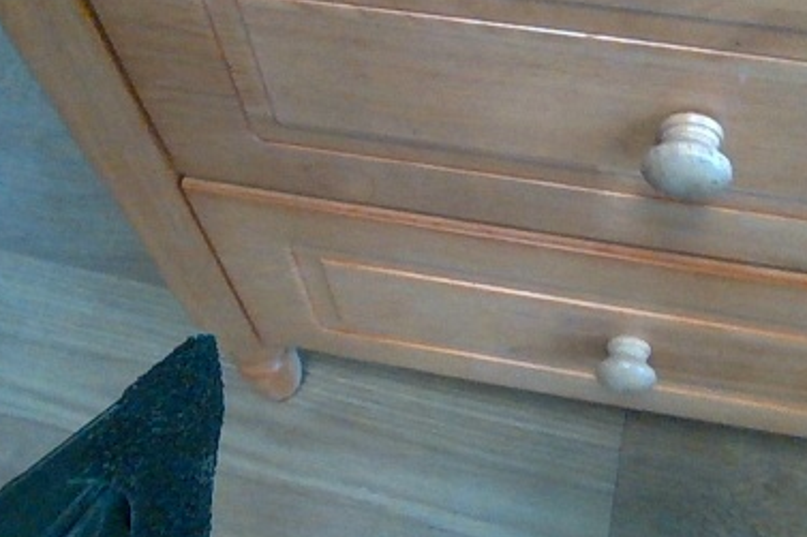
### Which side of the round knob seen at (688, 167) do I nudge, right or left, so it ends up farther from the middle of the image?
left

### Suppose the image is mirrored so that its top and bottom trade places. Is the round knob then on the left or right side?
right

